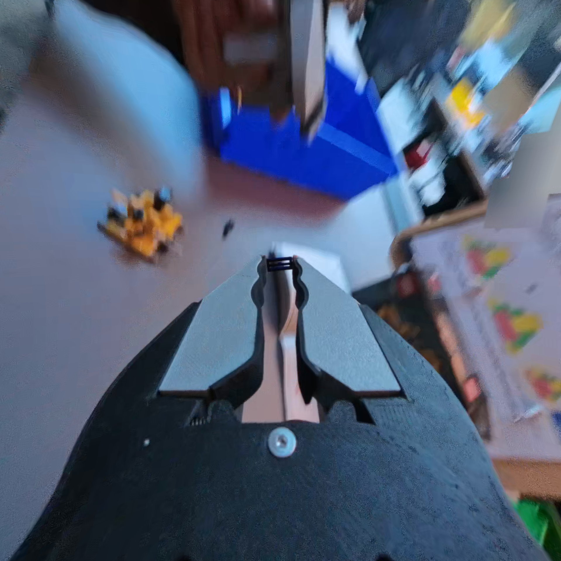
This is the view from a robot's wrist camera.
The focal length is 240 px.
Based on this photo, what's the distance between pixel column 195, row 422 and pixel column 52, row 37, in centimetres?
Approx. 39.2 cm.

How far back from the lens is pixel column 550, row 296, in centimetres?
Approx. 27.1 cm.

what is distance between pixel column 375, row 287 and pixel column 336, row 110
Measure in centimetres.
Approx. 39.8 cm.

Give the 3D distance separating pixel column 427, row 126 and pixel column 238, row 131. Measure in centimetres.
Approx. 255.4 cm.

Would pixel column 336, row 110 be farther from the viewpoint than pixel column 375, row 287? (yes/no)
Yes.

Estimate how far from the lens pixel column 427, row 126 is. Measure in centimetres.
Approx. 208.0 cm.

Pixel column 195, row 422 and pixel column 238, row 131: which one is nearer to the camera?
Pixel column 195, row 422.

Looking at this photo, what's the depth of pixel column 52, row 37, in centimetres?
Approx. 23.7 cm.

